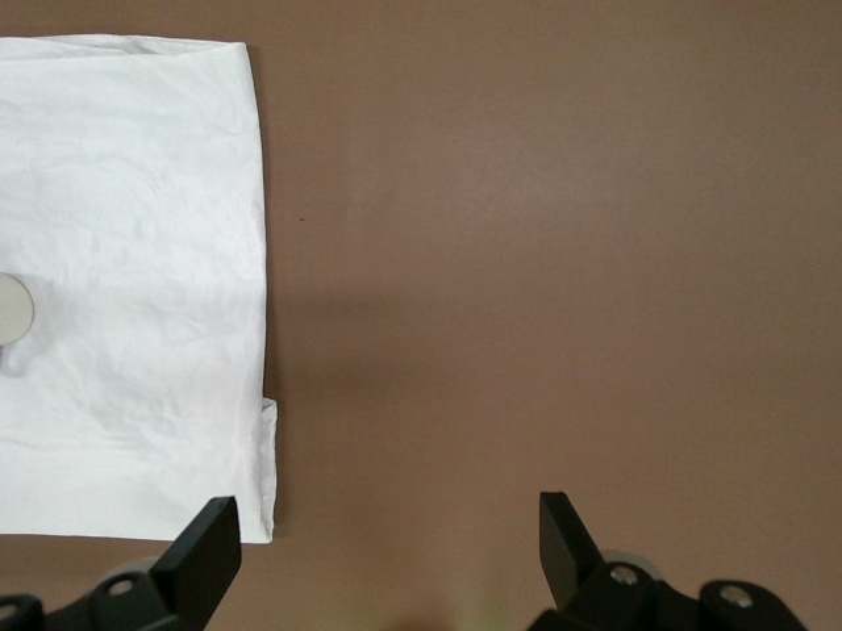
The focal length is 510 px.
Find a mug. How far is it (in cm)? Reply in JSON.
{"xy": [11, 313], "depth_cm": 57.1}
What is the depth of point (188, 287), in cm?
60.7
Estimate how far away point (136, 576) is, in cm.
10.7
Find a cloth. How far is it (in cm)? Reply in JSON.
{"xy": [132, 263], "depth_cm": 60.1}
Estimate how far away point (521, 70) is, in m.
0.56
